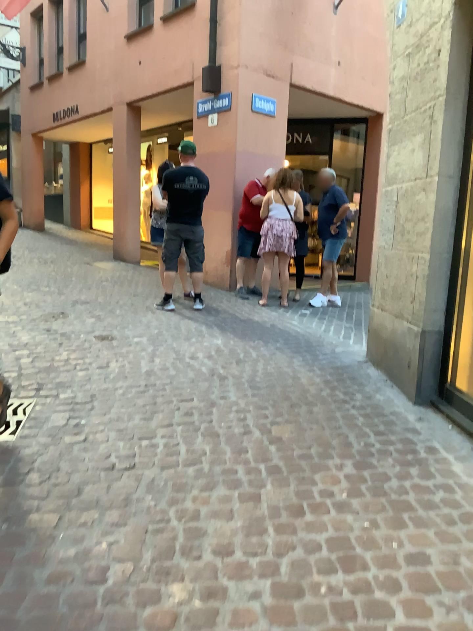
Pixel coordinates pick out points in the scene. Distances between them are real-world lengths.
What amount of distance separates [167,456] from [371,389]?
1.65m

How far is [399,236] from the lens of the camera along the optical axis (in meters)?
3.56

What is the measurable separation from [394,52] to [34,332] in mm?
3576

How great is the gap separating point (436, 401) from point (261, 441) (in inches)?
46.4

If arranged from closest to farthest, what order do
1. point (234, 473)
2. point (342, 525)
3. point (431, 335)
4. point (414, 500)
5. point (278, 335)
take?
point (342, 525), point (414, 500), point (234, 473), point (431, 335), point (278, 335)

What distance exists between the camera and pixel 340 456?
8.40 feet

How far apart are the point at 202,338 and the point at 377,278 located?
63.0 inches

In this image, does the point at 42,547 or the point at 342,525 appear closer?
the point at 42,547

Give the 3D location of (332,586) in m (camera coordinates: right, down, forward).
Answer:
(0.31, 0.88, 1.66)

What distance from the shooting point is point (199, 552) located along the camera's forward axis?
1806mm

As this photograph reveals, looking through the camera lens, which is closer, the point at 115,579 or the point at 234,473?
the point at 115,579

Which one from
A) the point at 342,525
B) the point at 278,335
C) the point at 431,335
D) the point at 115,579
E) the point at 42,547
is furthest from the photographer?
the point at 278,335

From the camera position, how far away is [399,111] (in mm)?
3555

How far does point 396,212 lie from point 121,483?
2.53 meters

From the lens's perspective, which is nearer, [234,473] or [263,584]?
[263,584]

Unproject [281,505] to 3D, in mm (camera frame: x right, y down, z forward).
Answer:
(183, 793, 2113)

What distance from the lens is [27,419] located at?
285 centimetres

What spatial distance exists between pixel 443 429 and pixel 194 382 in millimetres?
1569

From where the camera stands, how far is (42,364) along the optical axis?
3.72 metres

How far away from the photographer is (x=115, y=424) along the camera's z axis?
2.82 meters

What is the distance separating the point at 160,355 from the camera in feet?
13.4

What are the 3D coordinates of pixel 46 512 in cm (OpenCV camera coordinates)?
(-72, 78, 199)

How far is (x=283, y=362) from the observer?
4047 mm
